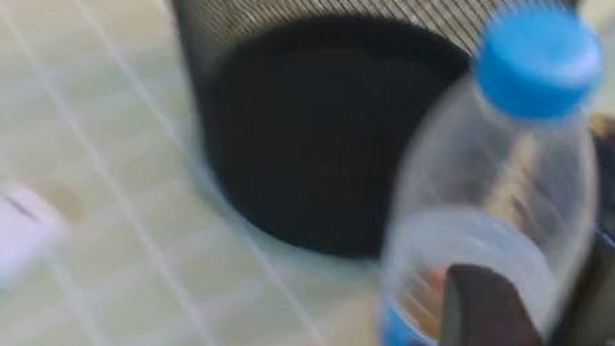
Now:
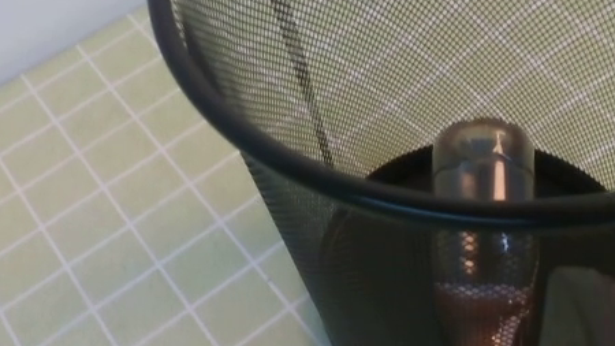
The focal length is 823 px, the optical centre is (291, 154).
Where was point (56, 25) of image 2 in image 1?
out of view
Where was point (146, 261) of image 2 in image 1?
[30, 69]
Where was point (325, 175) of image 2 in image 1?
moved
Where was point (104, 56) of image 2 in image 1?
out of view
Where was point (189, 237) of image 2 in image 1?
[78, 56]
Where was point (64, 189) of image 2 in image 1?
out of view
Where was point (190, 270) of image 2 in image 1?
[75, 82]
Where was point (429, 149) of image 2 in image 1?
[325, 10]
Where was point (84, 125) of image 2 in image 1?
out of view
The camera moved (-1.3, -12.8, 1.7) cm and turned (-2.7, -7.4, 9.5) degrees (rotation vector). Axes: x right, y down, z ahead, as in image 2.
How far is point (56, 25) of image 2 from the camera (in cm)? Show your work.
In image 1: out of view, so can't triangulate
Depth ≈ 66.3 cm
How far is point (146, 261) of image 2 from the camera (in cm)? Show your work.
In image 1: (30, 69)
Lens distortion: small
With the camera's turn undone = (30, 69) rotated by (2.7, 7.4, -9.5) degrees = (128, 68)
Disparity in y = 68 - 261 = -193 px
Pixels from centre = 68 - 154 = -86 px
Depth = (focal length * move down - pixels from centre * move ahead) / disparity = (823 * (-12.8) - (-86) * 1.7) / (-193) = (-10534.4 - (-146.2)) / (-193) = -10388.2 / (-193) = 53.8 cm
